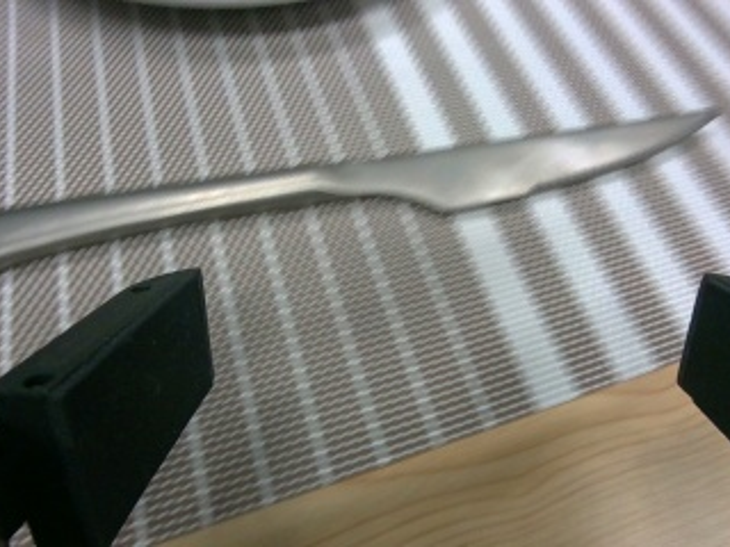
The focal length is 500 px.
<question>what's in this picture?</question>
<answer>a silver table knife lies on a striped woven mat on a light wooden surface, with dark gripper fingers at the left and right edges.</answer>
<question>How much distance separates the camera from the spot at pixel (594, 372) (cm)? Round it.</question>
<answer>12 cm</answer>
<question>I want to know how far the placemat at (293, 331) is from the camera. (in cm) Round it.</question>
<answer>12 cm</answer>
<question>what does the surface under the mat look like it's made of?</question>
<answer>it looks like light-coloured wood.</answer>
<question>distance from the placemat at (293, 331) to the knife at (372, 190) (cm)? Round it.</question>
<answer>4 cm</answer>
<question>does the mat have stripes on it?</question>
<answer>yes, it has pale stripes.</answer>
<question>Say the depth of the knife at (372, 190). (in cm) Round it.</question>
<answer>14 cm</answer>
